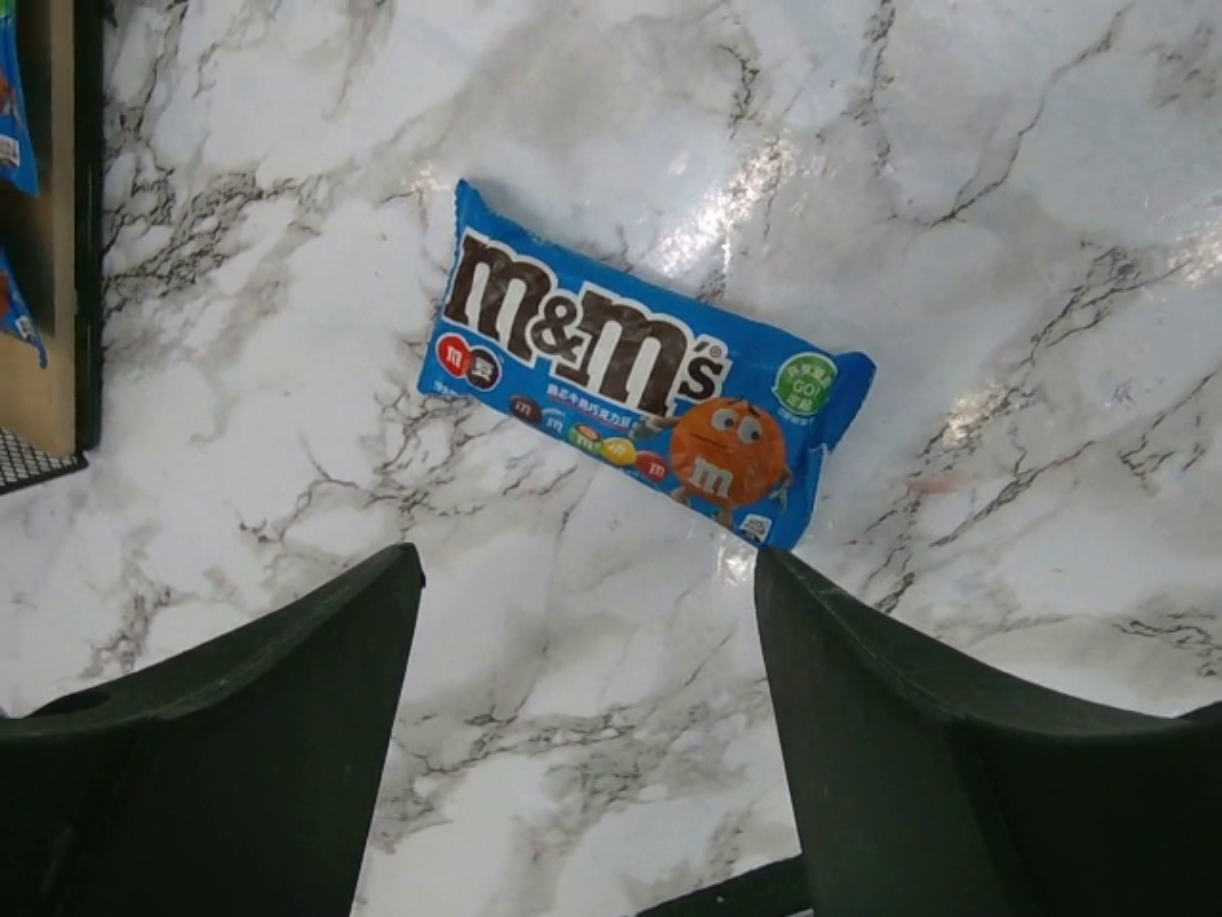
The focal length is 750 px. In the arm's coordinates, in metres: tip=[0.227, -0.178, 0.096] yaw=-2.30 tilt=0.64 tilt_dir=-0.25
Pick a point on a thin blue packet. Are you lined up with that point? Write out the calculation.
Thin blue packet: at (14, 316)
Spot straight below the gripper: (672, 463)
Offset right in the image ≈ -0.238 m
Offset up in the image ≈ 0.034 m
Image right, in the arm's axes = (cos(yaw), sin(yaw)) = (cos(-2.30), sin(-2.30)) = (-0.666, -0.746)
Image up, in the arm's axes = (-sin(yaw), cos(yaw)) = (0.746, -0.666)
Move = offset right · image right + offset up · image up = -0.238 · (-0.666, -0.746) + 0.034 · (0.746, -0.666) = (0.184, 0.155) m
New position = tip + move = (0.227, -0.178) + (0.184, 0.155) = (0.411, -0.023) m
Distance to move = √(0.184² + 0.155²) = 0.241 m
Lined up (within 0.02 m)? 0.241 ≥ 0.02, so no
